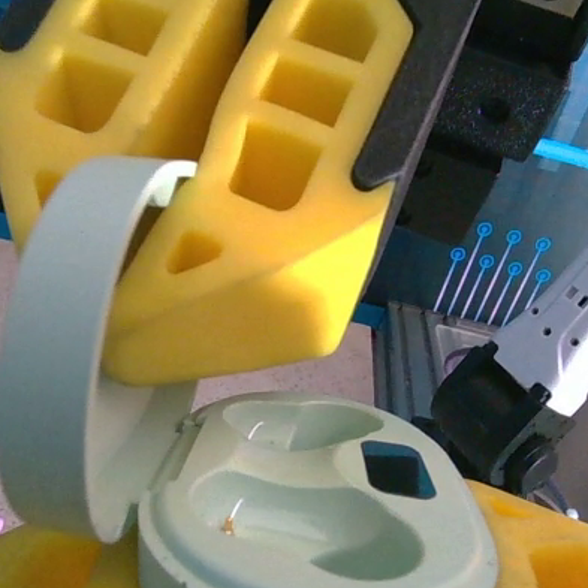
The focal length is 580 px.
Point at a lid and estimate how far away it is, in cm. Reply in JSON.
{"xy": [84, 440], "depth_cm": 5.1}
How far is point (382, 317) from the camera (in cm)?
73.7
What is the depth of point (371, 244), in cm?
7.0
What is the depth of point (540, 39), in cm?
10.6
